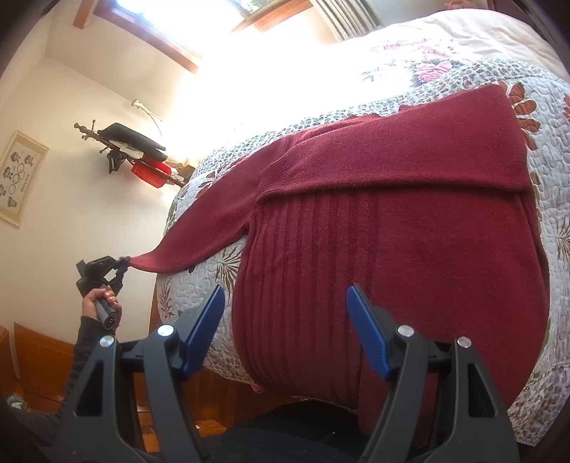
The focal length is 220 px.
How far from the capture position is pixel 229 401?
1.244 metres

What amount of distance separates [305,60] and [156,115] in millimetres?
2224

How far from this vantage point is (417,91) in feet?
1.135

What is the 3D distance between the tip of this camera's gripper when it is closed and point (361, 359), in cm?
13.2

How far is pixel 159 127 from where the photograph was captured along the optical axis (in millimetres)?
2180

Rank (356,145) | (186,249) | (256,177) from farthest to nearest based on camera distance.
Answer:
1. (186,249)
2. (256,177)
3. (356,145)

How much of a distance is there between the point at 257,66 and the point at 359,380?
2.222 m

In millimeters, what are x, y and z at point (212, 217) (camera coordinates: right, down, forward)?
(-157, -34, 446)

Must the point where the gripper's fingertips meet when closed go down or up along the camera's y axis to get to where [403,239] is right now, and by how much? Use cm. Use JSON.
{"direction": "up", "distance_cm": 3.1}

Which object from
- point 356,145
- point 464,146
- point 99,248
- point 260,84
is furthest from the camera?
point 99,248

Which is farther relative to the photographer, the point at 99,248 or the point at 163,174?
the point at 163,174

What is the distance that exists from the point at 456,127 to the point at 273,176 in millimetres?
299

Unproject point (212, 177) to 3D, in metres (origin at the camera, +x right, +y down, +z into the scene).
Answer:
(-0.181, -0.136, 0.503)

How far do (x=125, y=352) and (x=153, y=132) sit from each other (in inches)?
114.91

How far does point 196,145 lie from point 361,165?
9.650 feet

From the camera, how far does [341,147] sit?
281 mm

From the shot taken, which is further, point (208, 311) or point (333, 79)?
point (333, 79)

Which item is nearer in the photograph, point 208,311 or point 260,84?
point 208,311

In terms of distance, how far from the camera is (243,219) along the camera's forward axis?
1.283 feet

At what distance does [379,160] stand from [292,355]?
26.2cm

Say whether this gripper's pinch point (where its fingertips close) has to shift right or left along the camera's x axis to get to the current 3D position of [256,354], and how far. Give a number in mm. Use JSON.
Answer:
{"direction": "left", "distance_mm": 46}

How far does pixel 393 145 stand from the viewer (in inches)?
9.26

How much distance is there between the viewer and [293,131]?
471mm

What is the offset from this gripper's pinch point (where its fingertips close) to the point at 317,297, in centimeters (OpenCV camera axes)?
(3.4, 3.5, 10.7)

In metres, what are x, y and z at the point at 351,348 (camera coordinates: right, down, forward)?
(0.066, 0.117, 0.196)

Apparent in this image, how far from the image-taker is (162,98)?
6.346ft

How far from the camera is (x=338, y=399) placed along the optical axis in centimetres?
20.7
